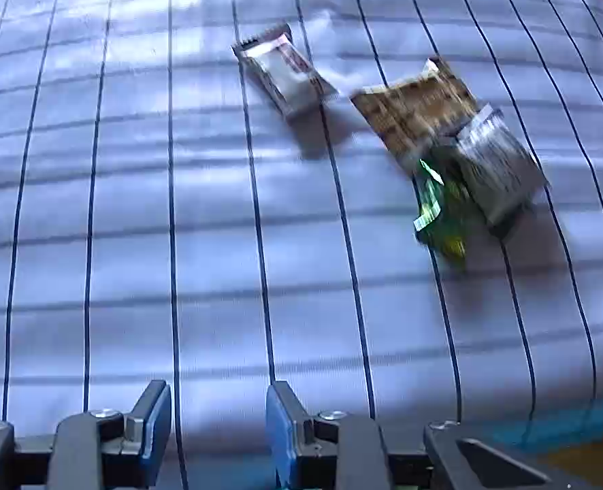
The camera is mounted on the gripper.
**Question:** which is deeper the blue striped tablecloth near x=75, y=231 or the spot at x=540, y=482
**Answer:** blue striped tablecloth near x=75, y=231

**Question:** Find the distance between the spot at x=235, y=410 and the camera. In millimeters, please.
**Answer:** 205

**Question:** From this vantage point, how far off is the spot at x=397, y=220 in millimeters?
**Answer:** 249

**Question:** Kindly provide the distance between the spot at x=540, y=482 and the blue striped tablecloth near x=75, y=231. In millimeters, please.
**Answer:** 227

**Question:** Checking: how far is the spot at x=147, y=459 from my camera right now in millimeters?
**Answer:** 92

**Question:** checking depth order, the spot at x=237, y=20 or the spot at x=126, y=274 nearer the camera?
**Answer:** spot at x=126, y=274

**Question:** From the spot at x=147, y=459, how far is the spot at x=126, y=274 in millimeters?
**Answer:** 147

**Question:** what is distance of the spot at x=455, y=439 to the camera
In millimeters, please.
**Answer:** 89

